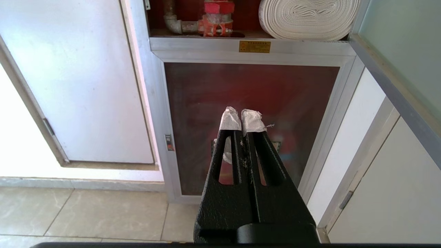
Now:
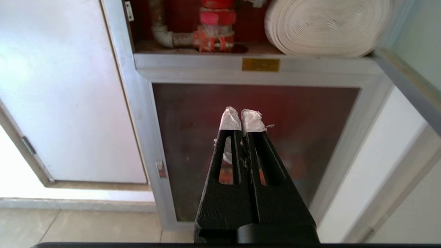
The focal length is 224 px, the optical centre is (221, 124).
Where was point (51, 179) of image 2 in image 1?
[67, 160]
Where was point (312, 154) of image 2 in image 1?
[301, 128]
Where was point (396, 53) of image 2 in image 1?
[364, 35]
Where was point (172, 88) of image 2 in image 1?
[180, 67]
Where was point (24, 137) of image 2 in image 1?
[45, 118]
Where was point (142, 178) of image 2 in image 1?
[150, 159]
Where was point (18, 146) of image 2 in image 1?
[39, 127]
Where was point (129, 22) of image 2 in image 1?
[146, 10]
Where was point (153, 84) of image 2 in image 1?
[165, 63]
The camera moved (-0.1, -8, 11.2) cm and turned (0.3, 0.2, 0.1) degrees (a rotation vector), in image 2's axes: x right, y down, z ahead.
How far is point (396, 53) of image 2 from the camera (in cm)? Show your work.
Same point in image 1: (364, 35)
Lens distortion: small
Without the rotation = (364, 35) rotated by (-0.3, -0.2, -0.1) degrees = (362, 36)
Parallax in x = 362 - 396 = -34 px
Pixels from centre = 362 - 221 = 141 px
Depth = (focal length * move right - pixels from centre * move ahead) / parallax = (224 * (-0.1) - 141 * 11.2) / (-34) = (-22.4 - 1579.2) / (-34) = -1601.6 / (-34) = 47.1 cm
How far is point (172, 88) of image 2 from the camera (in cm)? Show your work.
Same point in image 1: (180, 67)
Lens distortion: small
Without the rotation = (180, 67) rotated by (-0.3, -0.2, -0.1) degrees = (179, 68)
Parallax in y = 68 - 88 = -20 px
Pixels from centre = 68 - 124 = -56 px
Depth = (focal length * move down - pixels from centre * move ahead) / parallax = (224 * (-8) - (-56) * 11.2) / (-20) = (-1792 - (-627.2)) / (-20) = -1164.8 / (-20) = 58.2 cm
